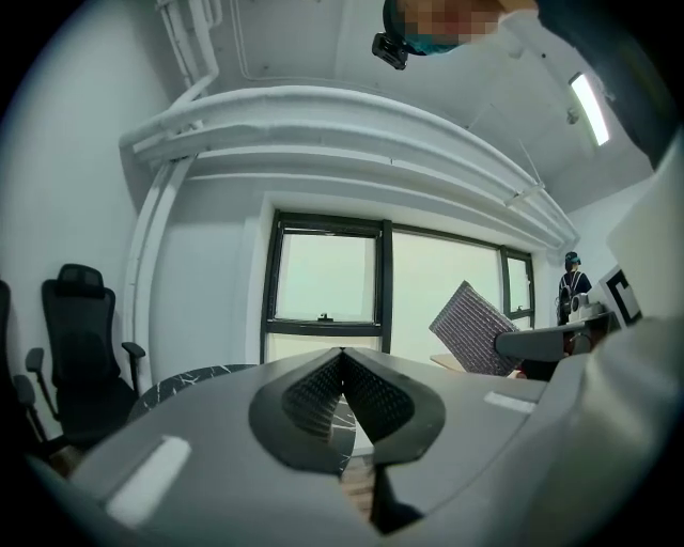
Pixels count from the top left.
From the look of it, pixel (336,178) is 104.9 cm from the camera.
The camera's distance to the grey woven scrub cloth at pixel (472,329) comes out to 16.4 cm.
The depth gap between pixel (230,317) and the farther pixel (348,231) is 45.9 cm.
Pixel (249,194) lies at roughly 96.6 cm from the camera.
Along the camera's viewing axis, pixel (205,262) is 86.2 cm out.
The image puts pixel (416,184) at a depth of 111.6 cm.
